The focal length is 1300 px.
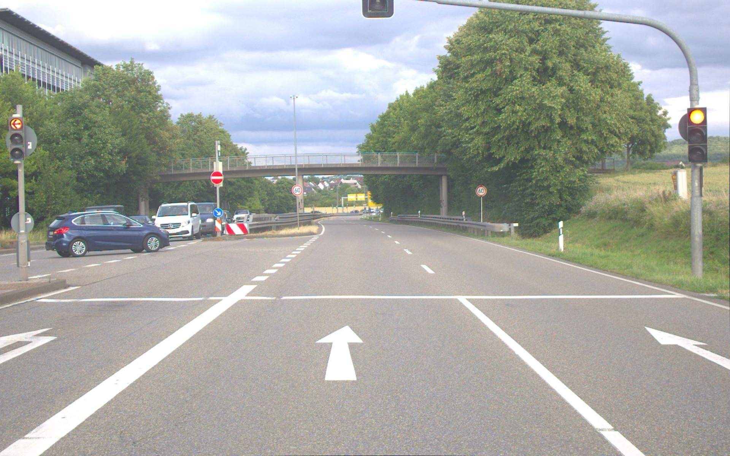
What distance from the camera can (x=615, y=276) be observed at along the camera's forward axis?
26.8 metres

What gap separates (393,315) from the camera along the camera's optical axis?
1736 centimetres

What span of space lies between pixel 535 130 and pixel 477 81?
3685 millimetres

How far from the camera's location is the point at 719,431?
28.5 ft

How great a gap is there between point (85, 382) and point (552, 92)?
52.2 metres

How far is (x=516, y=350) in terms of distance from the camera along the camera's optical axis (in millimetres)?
13359

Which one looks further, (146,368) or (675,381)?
(146,368)

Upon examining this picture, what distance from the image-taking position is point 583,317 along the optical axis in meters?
17.3

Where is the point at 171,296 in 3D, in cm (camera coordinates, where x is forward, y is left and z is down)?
(2147, 315, 120)

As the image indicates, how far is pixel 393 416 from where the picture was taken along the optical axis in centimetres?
914

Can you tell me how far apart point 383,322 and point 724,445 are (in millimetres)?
8527

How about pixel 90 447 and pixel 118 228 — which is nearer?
pixel 90 447

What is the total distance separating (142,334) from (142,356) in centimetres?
236

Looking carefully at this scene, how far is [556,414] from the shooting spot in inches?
366

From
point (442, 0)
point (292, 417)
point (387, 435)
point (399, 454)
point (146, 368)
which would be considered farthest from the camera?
point (442, 0)

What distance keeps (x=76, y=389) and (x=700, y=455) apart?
5.12 meters

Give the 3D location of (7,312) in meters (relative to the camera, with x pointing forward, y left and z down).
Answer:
(18.44, 5.03, 1.25)

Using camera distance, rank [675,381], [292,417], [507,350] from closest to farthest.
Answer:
[292,417] → [675,381] → [507,350]

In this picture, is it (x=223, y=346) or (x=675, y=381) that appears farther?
(x=223, y=346)

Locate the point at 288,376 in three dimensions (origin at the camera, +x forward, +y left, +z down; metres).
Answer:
(11.25, 0.64, 1.31)

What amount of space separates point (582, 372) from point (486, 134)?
171 ft

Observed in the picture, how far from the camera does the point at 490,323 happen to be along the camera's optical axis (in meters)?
16.2

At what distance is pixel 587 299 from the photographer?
2027cm
